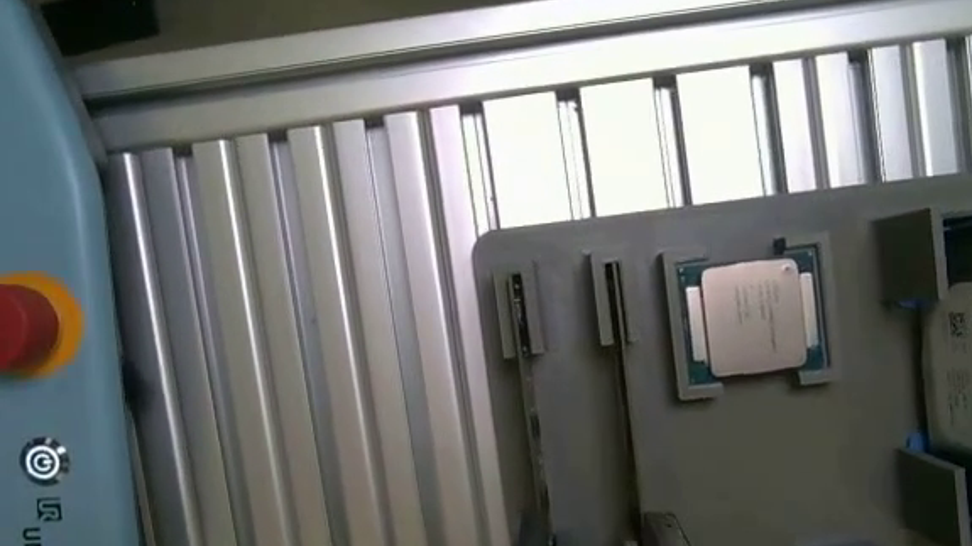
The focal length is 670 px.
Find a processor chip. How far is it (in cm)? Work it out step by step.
Pixel: (753, 303)
Opposite edges: (748, 262), (761, 372)
Size in the image = √((761 − 748)² + (372 − 262)²) = 111 px
Physical size ≈ 4.3 cm
Depth = focal length × physical size / size in the image = 670 × 4.3 / 111 = 26.0 cm
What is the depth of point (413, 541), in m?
0.279
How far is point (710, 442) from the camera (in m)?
0.270
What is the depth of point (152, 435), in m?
0.279
